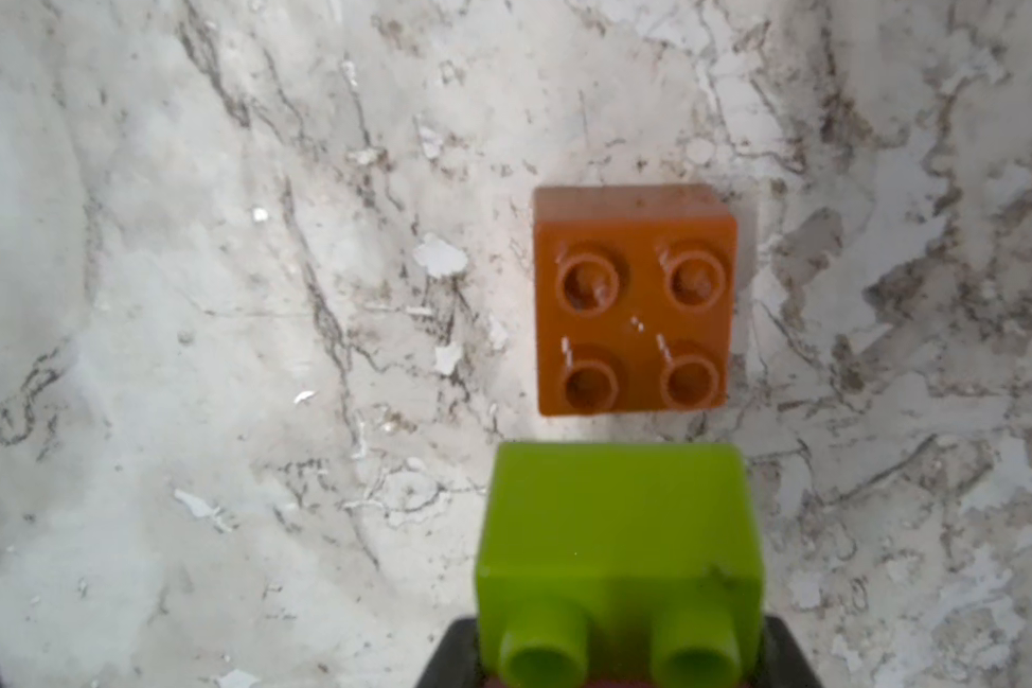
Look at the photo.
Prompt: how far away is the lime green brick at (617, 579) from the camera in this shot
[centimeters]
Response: 7.2 centimeters.

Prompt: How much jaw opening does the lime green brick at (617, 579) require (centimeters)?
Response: 2.9 centimeters.

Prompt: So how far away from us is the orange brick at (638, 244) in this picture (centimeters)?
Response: 10.8 centimeters.

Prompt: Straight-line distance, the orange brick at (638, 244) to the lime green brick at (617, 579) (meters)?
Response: 0.049 meters.

